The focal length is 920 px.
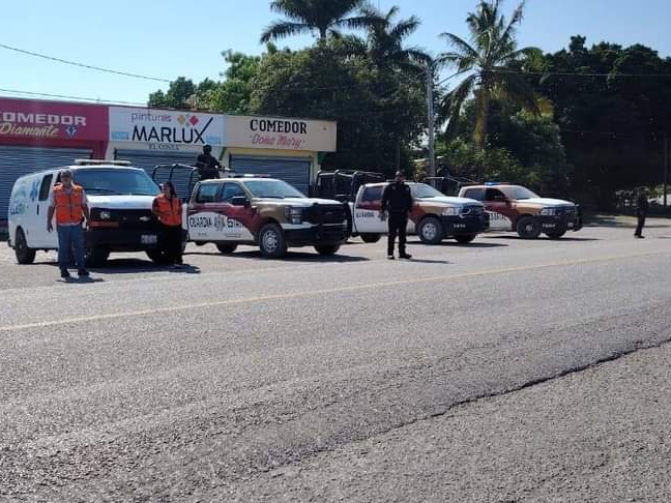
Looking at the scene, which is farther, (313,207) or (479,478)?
(313,207)

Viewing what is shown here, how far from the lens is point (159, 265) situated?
15613 mm

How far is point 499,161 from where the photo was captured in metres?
46.5

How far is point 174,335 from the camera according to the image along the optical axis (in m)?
7.36

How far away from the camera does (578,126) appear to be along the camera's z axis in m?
61.0

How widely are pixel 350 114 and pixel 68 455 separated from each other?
39.0m

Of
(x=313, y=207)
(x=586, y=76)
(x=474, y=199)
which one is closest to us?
(x=313, y=207)

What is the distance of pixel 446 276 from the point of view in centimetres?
1263

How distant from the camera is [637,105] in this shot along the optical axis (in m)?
62.0

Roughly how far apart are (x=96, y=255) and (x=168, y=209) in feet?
5.02

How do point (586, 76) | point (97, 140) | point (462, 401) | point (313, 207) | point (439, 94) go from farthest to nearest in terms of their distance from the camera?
1. point (586, 76)
2. point (439, 94)
3. point (97, 140)
4. point (313, 207)
5. point (462, 401)

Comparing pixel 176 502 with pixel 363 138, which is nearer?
pixel 176 502

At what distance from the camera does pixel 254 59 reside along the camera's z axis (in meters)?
58.9

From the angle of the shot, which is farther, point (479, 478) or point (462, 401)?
point (462, 401)

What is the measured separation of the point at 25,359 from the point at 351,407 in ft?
8.00

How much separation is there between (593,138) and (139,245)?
5106 centimetres

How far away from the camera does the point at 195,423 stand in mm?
4862

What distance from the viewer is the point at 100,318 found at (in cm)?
816

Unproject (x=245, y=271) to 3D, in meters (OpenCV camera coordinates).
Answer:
(-1.35, 0.30, 13.77)

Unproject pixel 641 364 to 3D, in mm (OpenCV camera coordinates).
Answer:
(2266, 842, 6953)

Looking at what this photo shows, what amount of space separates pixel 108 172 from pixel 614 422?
12.3m

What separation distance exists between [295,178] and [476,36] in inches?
592

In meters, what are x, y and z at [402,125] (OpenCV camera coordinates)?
(3.21, -6.08, 44.55)
